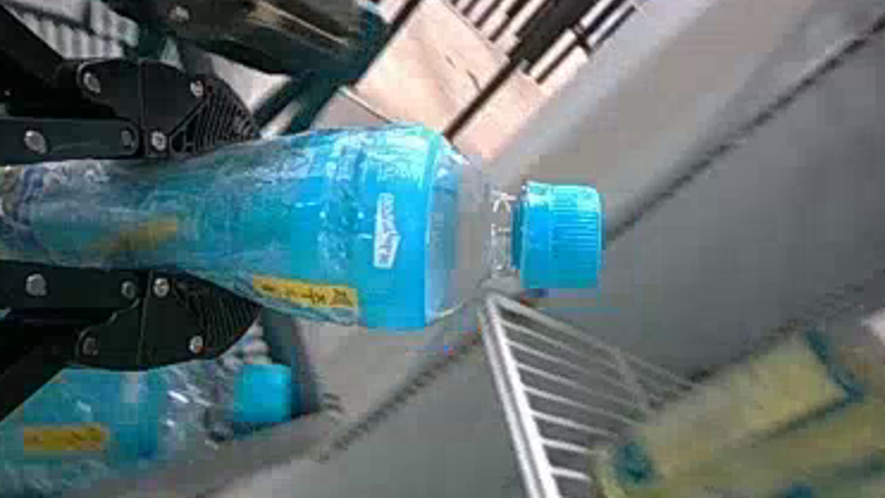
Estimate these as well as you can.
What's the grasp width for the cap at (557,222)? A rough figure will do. Just about 22 millimeters.
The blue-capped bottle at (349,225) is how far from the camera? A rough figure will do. Roughly 128 millimeters.
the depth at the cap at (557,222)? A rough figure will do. Roughly 140 millimeters.
